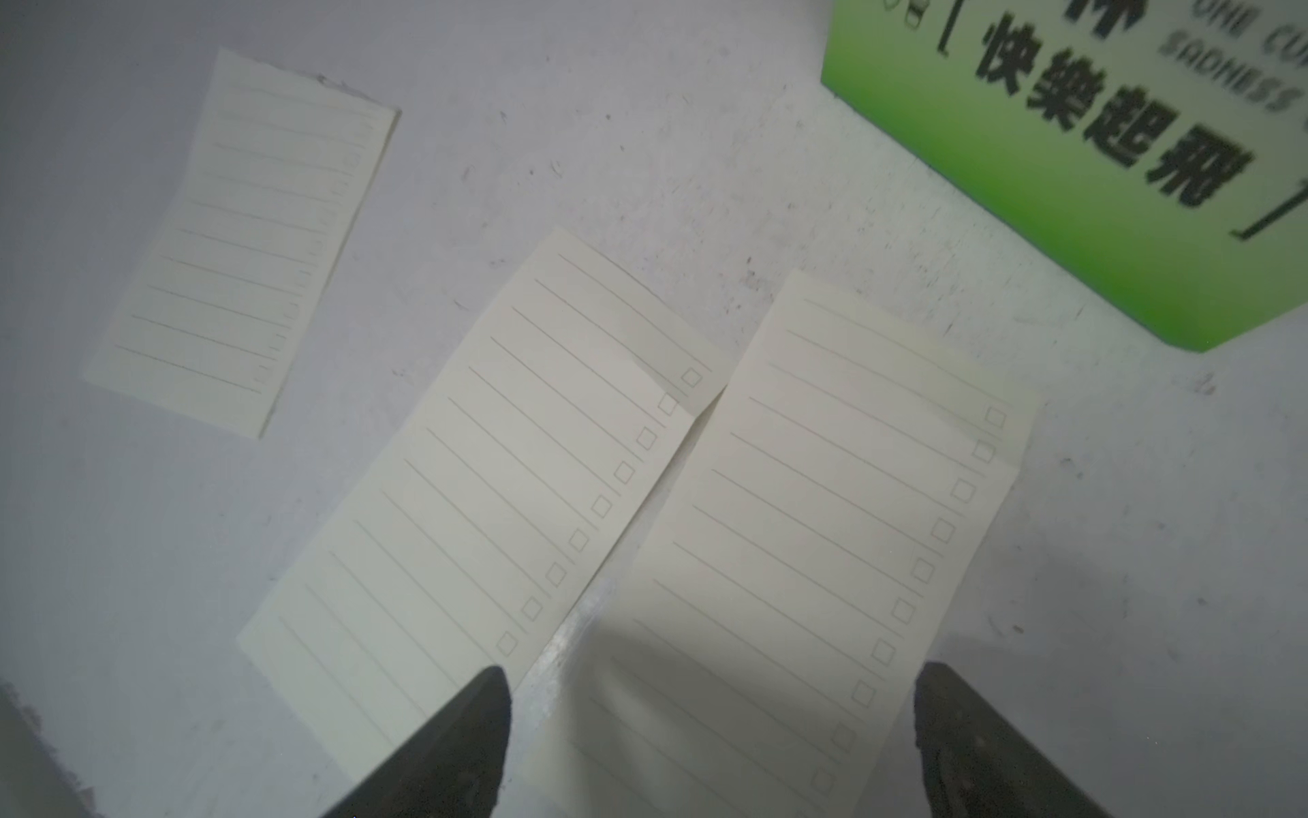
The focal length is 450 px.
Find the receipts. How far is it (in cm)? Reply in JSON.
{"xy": [488, 489], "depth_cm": 12.4}
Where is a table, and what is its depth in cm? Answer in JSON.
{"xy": [636, 140], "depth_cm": 14.3}
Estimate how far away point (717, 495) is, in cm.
11.8
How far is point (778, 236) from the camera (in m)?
0.13
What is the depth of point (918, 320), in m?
0.12
